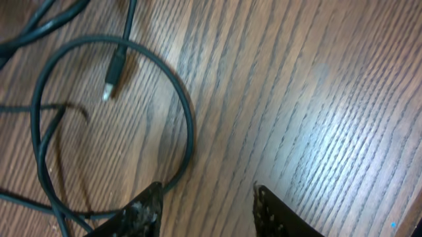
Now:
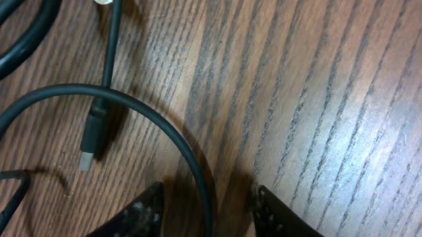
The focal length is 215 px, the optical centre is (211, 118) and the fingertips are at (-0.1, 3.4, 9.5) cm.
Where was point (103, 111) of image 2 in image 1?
[122, 56]
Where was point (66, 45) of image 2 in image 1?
[92, 12]
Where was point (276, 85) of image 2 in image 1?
[239, 48]
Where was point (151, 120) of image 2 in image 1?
[156, 63]
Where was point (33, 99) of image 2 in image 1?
[74, 44]
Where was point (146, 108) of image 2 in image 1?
[152, 56]
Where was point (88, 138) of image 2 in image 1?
[111, 73]
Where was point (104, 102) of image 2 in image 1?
[124, 49]
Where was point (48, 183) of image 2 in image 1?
[73, 114]
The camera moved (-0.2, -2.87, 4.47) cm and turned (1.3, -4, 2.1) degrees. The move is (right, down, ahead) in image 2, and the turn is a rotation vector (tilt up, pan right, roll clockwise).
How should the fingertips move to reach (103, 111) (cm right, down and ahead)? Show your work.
In image 1: (122, 56)
Lens distortion: small
With the camera's turn undone = (122, 56) rotated by (-1.3, 4, -2.1) degrees = (138, 66)
Disparity in y = 66 - 111 = -45 px
Pixels from centre = 66 - 118 = -52 px
Depth = (focal length × move down - pixels from centre × move ahead) / disparity = (215 × (-2.87) - (-52) × 4.47) / (-45) = (-617.05 - (-232.44)) / (-45) = -384.61 / (-45) = 8.5 cm
Right of the camera = (x - centre x) × depth / focal length = (103 - 211) × 8.5 / 215 = -4.3 cm
Down from the camera = (y - centre y) × depth / focal length = (111 - 118) × 8.5 / 215 = -0.3 cm
From the fingertips = (right, down, depth) - fingertips = (-4.3, -0.3, 8.5) - (-0.1, 3.4, 9.5) = (-4.2, -3.7, -1.0) cm
Is that point where the fingertips would close? no
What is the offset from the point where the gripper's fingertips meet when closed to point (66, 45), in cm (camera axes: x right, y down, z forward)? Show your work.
In image 1: (92, 12)
Lens distortion: small
With the camera's turn undone = (92, 12) rotated by (-1.3, 4, -2.1) degrees = (109, 26)
Disparity in x = 109 - 66 = 43 px
Pixels from centre = 109 - 211 = -102 px
Depth = (focal length × move right - pixels from centre × move ahead) / disparity = (215 × (-0.2) - (-102) × 4.47) / 43 = (-43 - (-455.94)) / 43 = 412.94 / 43 = 9.6 cm
Right of the camera = (x - centre x) × depth / focal length = (66 - 211) × 9.6 / 215 = -6.5 cm
Down from the camera = (y - centre y) × depth / focal length = (45 - 118) × 9.6 / 215 = -3.3 cm
From the fingertips = (right, down, depth) - fingertips = (-6.5, -3.3, 9.6) - (-0.1, 3.4, 9.5) = (-6.4, -6.7, 0.1) cm
Is that point where the fingertips would close? no
